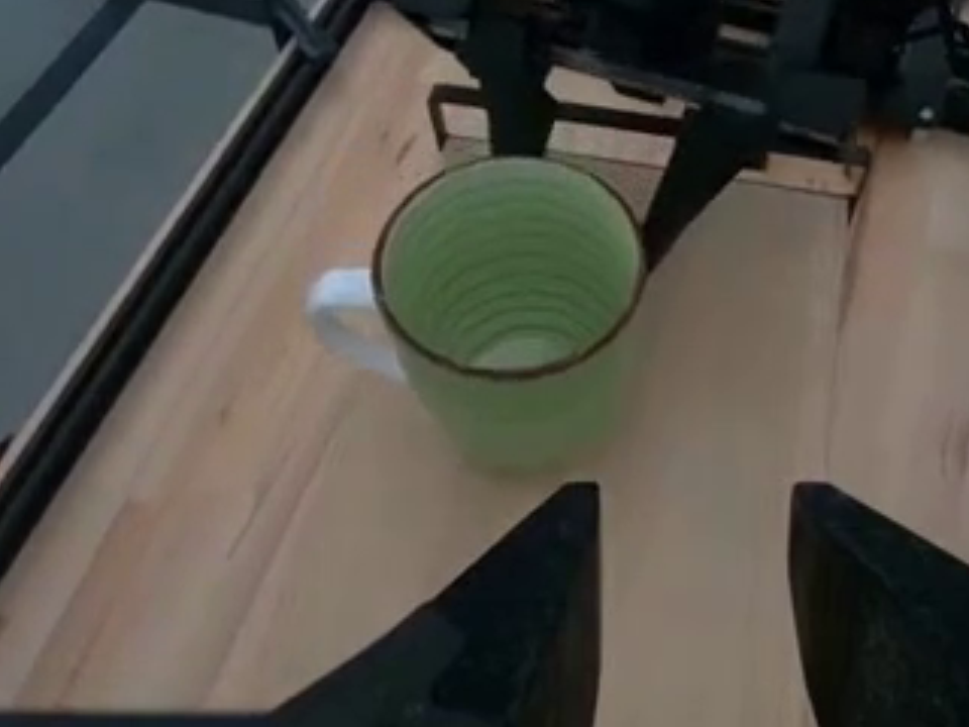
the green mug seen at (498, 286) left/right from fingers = 0.060 metres left
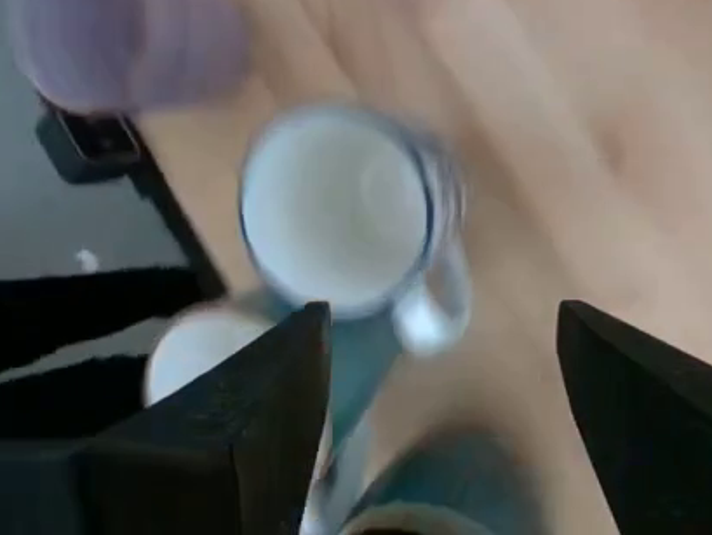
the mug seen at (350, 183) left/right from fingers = 0.029 metres left
